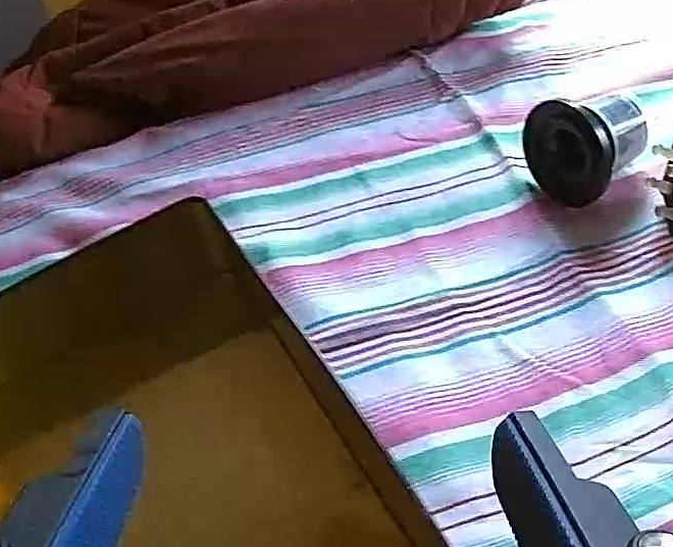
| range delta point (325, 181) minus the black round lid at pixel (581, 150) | 6.3 centimetres. |
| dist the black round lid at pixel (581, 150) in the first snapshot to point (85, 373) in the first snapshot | 27.3 centimetres. |
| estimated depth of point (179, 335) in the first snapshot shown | 29.7 centimetres. |
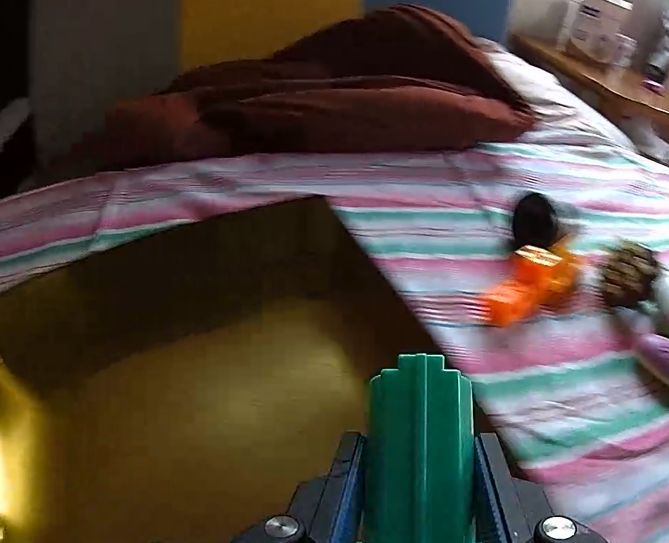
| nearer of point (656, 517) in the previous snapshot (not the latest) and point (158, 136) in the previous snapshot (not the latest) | Point (656, 517) in the previous snapshot (not the latest). |
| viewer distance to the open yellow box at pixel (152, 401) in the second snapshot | 23.2 centimetres. |
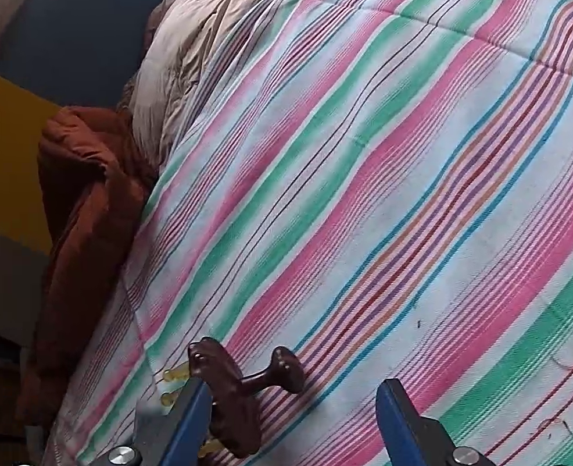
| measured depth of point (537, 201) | 12.3 centimetres. |
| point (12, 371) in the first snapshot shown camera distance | 28.7 centimetres. |
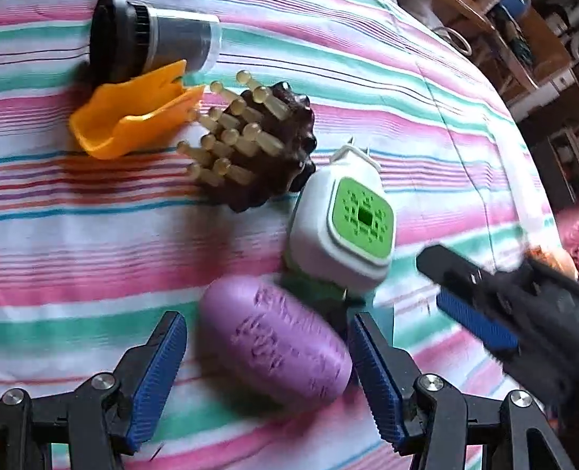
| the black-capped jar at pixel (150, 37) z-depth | 12.2 centimetres. |
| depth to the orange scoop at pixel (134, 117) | 12.0 centimetres. |
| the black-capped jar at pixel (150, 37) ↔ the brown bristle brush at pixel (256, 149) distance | 7.8 centimetres. |
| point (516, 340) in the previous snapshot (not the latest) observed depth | 11.2 centimetres. |
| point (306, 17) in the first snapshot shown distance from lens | 40.5 centimetres. |
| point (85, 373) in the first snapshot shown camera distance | 29.0 centimetres. |
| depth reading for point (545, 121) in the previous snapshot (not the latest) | 12.8 centimetres. |
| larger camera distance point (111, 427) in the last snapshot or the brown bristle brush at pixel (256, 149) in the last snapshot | The brown bristle brush at pixel (256, 149) in the last snapshot. |
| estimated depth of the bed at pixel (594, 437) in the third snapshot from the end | 21.7 centimetres. |
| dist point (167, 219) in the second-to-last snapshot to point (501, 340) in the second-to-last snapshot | 27.6 centimetres. |
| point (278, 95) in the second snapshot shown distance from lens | 43.8 centimetres. |
